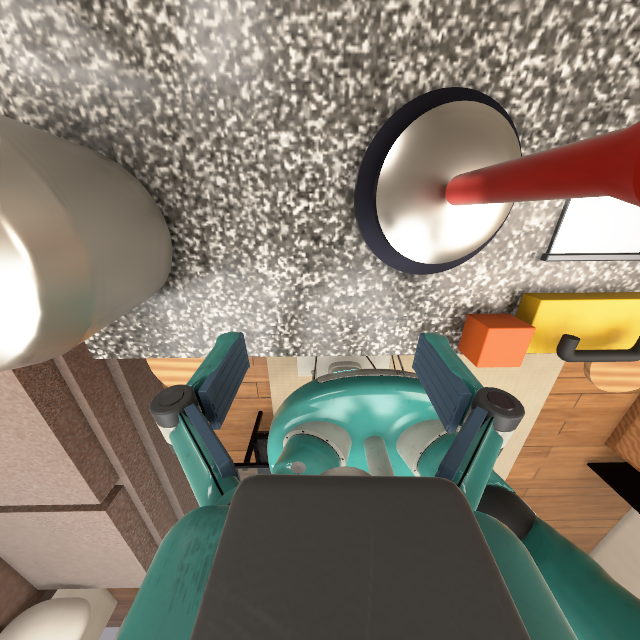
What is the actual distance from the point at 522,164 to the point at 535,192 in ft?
0.067

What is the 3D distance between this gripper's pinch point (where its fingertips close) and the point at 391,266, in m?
0.195

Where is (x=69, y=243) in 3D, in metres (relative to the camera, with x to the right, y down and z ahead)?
(-0.172, -0.053, 0.161)

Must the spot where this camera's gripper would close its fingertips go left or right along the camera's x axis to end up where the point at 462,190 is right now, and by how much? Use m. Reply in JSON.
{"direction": "right", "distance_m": 0.111}

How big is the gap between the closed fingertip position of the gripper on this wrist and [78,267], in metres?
0.190

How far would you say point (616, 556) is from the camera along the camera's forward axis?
2.269 m

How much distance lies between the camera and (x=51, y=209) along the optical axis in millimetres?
153

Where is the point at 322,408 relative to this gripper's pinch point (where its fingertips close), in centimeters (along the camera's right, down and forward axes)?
(0.0, 18.3, 39.5)

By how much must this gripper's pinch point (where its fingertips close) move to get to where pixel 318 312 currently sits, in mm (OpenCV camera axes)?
(-8, -27, 197)

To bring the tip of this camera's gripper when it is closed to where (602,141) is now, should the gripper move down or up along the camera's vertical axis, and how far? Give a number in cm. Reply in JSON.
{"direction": "up", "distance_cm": 9.3}

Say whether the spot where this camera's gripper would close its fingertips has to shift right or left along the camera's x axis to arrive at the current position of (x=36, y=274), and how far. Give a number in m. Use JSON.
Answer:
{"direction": "left", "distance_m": 0.186}

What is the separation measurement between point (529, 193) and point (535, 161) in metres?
0.016

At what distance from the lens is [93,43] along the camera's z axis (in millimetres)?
218

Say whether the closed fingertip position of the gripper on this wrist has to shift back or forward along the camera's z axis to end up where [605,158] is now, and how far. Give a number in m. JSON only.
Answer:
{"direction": "back", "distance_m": 0.040}

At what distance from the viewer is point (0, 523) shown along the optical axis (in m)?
1.257

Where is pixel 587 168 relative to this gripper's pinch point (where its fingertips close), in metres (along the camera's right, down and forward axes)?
(0.112, -0.084, -0.032)

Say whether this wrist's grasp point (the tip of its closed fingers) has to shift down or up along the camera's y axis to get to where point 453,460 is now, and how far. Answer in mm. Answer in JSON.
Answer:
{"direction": "down", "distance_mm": 24}

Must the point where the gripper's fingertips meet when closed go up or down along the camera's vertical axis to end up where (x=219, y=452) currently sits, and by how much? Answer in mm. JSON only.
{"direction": "down", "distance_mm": 23}

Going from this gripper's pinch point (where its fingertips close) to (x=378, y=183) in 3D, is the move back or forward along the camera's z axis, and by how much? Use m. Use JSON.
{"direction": "forward", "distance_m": 0.099}

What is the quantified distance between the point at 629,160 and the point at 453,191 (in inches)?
5.19
